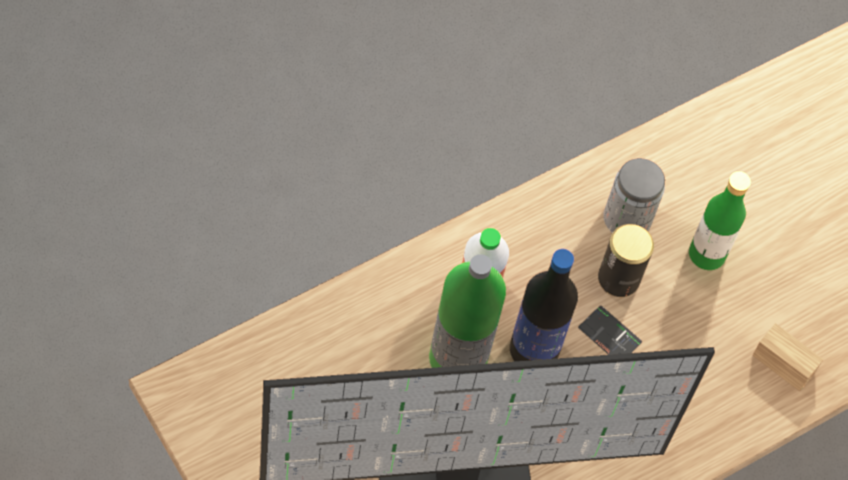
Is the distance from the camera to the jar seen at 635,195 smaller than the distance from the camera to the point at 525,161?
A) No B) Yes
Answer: B
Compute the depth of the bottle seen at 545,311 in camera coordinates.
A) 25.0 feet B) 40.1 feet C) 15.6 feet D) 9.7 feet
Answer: D
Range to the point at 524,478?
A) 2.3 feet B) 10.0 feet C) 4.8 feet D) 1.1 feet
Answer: B
